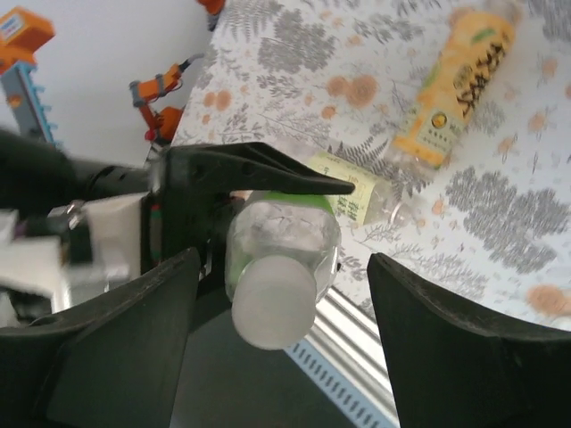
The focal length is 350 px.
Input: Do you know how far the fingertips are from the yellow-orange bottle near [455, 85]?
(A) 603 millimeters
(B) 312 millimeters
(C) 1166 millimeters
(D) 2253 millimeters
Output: B
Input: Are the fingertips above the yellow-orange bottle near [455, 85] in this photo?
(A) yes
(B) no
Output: B
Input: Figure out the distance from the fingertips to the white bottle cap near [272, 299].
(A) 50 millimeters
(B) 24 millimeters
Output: B
